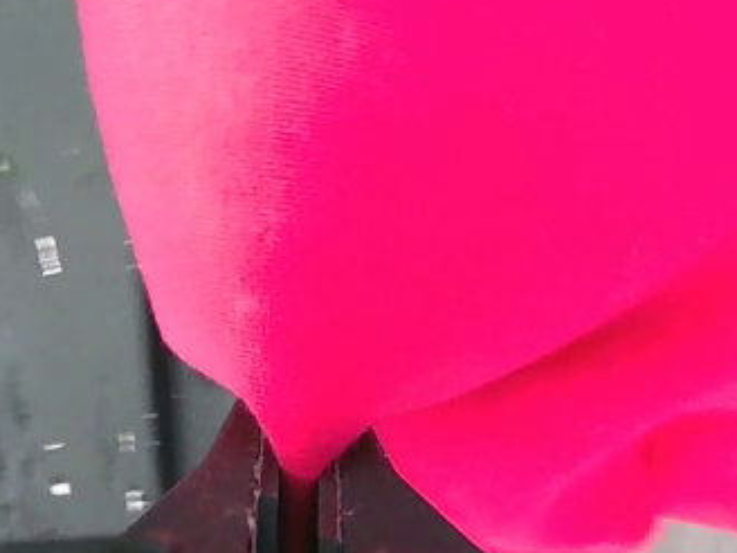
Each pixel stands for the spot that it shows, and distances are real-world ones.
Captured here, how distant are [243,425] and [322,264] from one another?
0.03m

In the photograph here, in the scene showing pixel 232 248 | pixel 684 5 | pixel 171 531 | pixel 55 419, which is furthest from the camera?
pixel 55 419

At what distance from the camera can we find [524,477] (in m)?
0.21

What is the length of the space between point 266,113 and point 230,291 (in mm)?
24

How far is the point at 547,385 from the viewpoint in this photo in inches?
8.20

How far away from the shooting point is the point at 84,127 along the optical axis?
0.846ft

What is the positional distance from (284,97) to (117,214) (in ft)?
0.53

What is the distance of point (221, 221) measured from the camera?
117mm

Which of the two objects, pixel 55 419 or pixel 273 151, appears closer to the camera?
pixel 273 151

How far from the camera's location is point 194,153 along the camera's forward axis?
0.12 meters

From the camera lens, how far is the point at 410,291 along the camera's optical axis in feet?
0.42

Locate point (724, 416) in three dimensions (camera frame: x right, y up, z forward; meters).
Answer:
(0.098, -0.039, 0.246)

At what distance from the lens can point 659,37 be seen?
7.31 inches

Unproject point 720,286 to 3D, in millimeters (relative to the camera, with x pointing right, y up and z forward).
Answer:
(86, -3, 220)

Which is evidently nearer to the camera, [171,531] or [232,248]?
[171,531]

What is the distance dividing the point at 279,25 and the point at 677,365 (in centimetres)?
14.6

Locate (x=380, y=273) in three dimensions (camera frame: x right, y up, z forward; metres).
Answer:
(0.002, 0.000, 0.125)

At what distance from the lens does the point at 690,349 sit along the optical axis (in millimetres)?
222

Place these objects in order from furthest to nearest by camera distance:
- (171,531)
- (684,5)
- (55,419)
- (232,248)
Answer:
(55,419), (684,5), (232,248), (171,531)

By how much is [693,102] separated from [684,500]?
120mm

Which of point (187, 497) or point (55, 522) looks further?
point (55, 522)

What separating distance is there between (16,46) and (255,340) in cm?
18.0

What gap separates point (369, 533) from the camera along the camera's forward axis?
86 mm
